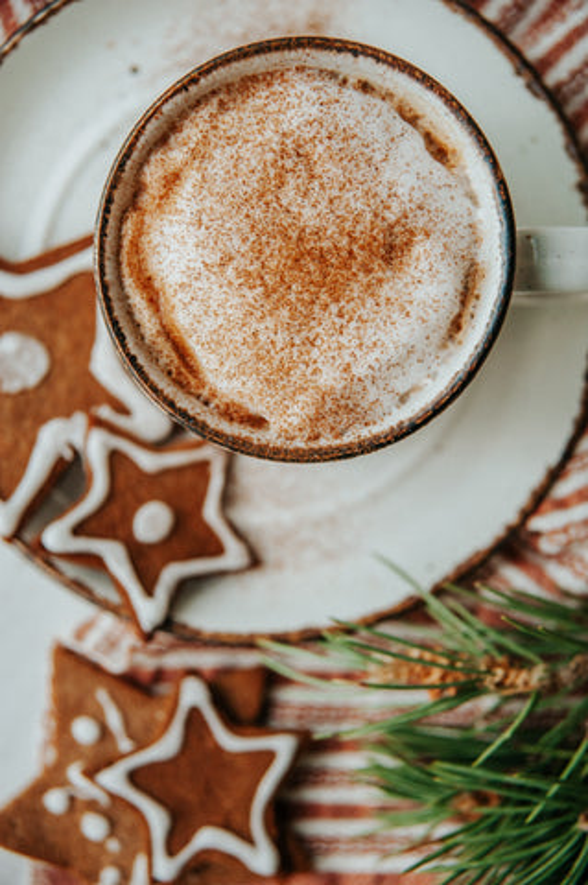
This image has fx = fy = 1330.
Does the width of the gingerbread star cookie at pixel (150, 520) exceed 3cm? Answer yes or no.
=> Yes
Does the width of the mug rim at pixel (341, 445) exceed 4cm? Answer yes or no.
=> Yes
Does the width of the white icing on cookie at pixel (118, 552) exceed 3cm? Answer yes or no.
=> Yes
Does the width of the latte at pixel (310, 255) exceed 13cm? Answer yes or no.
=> No
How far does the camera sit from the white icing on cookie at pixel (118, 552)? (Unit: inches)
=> Around 12.3in
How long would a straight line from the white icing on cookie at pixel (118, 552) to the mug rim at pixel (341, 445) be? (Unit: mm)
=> Around 71mm
